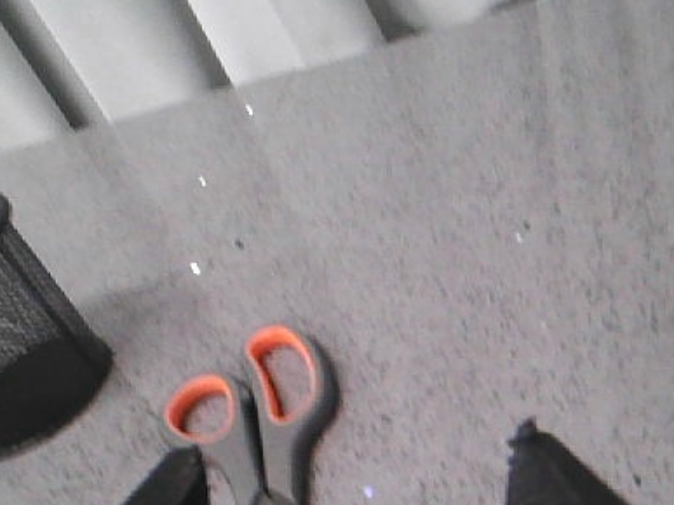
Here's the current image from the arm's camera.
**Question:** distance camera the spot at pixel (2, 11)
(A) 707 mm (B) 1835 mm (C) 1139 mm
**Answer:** (A)

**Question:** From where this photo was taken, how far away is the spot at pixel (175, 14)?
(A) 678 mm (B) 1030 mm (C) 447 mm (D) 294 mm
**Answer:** (A)

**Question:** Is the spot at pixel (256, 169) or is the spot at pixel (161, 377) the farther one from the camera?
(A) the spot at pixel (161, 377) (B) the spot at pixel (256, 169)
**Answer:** (B)

